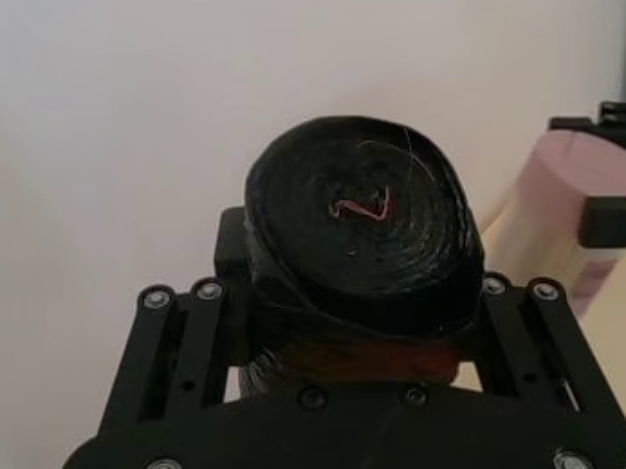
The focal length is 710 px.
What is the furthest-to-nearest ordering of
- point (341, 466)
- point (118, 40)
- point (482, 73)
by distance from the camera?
point (482, 73)
point (118, 40)
point (341, 466)

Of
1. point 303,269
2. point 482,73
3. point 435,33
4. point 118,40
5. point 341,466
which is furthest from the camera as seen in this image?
point 482,73

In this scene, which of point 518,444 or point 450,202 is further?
point 450,202

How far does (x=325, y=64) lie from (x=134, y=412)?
26.2 cm

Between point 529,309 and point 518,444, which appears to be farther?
point 529,309

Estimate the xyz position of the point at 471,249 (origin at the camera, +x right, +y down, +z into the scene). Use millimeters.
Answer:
(34, 3, 152)

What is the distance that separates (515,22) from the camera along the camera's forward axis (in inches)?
21.03

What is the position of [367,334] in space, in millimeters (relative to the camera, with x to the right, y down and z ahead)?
(11, 19, 144)

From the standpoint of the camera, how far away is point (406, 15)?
0.41m

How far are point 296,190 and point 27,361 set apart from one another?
170 millimetres

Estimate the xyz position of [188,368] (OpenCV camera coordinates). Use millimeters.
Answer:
(-24, 25, 140)

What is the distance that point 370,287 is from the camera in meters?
0.14

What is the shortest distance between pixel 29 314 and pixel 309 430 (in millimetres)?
191

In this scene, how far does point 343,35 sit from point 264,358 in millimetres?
246

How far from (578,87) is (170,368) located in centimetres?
66.2

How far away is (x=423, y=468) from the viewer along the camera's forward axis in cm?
10.7

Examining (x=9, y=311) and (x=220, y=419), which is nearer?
(x=220, y=419)

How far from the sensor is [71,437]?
29.4 cm

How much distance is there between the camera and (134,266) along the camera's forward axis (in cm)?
30.0

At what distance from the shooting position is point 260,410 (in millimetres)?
118

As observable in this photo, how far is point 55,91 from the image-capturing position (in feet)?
0.81

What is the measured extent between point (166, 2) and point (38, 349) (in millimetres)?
141

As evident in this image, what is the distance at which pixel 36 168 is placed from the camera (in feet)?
0.82
